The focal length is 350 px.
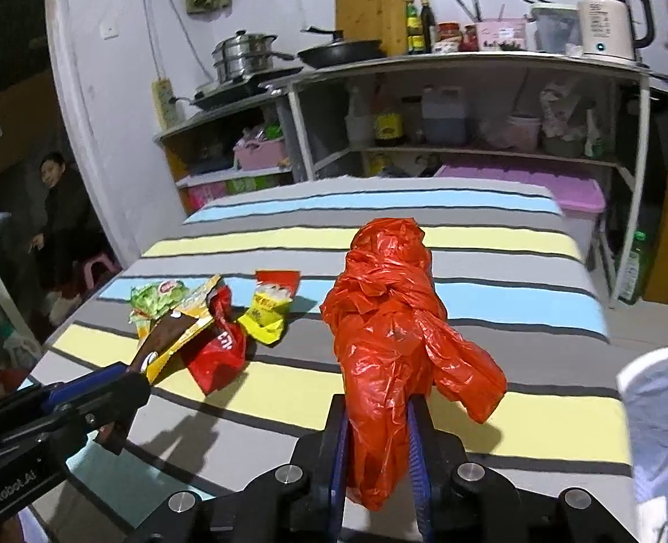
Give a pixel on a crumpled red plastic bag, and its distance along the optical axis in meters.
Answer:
(395, 335), 0.115 meters

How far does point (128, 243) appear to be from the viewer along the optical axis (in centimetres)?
135.8

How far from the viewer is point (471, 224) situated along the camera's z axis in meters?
0.356

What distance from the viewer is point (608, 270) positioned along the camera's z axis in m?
0.921

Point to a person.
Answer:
(58, 203)

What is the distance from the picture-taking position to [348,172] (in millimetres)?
1364

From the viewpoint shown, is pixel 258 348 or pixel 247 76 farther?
pixel 247 76

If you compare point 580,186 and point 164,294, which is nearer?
point 164,294

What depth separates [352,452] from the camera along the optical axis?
0.097 metres

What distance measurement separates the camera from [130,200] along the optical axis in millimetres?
1326

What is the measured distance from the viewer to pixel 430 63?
0.817m

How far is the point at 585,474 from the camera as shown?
11.8cm

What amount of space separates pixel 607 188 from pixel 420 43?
843 millimetres

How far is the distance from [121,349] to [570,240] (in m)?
0.469

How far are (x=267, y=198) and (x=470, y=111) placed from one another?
0.940 m

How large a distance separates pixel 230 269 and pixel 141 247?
1.271m

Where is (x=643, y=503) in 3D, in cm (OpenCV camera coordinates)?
(33.5, 24.3, 20.3)

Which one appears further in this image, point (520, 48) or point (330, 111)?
point (330, 111)

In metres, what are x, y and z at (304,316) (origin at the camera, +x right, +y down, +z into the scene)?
(-0.024, 0.036, 0.283)
